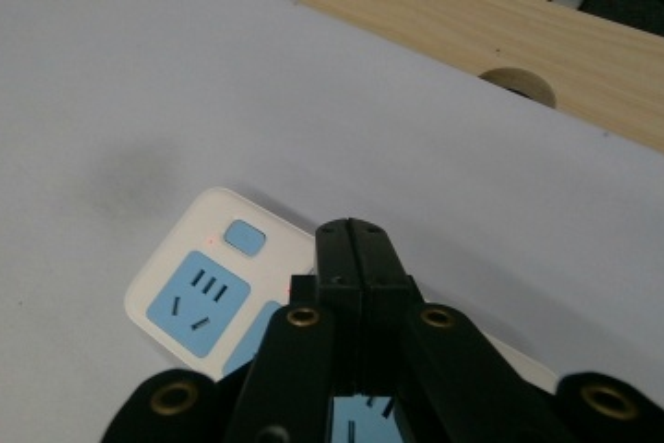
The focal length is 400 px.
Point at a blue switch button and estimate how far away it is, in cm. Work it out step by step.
Pixel: (244, 237)
Endpoints: (230, 227), (261, 248)
Size in pixels = sqrt((261 - 230)^2 + (248 - 227)^2) = 37 px
True size: about 1.7 cm
Depth = focal length * true size / size in pixels = 400 * 1.7 / 37 = 18.4 cm
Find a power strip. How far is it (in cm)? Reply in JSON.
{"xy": [209, 288], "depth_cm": 16.5}
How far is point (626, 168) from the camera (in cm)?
18.9
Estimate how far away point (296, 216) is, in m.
0.204
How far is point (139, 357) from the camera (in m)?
0.187
